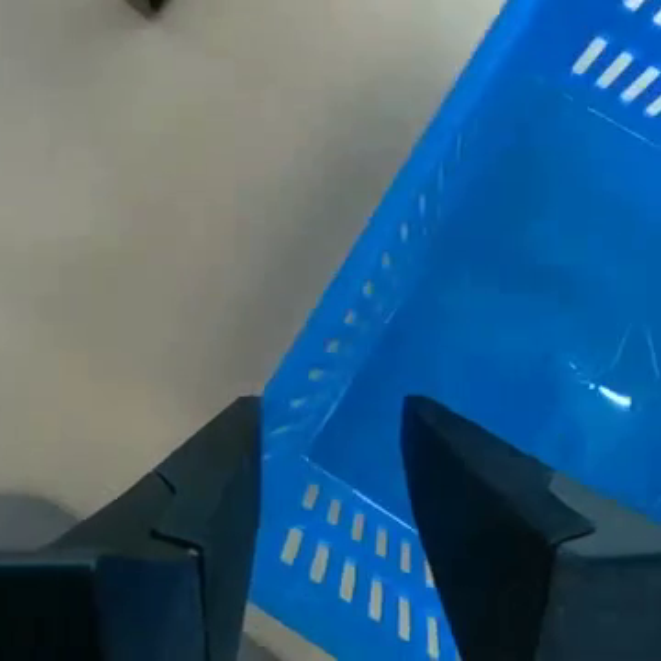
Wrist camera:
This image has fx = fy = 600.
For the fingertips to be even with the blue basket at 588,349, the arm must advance 6.0 cm.
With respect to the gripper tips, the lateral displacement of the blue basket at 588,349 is 7.2 cm right.
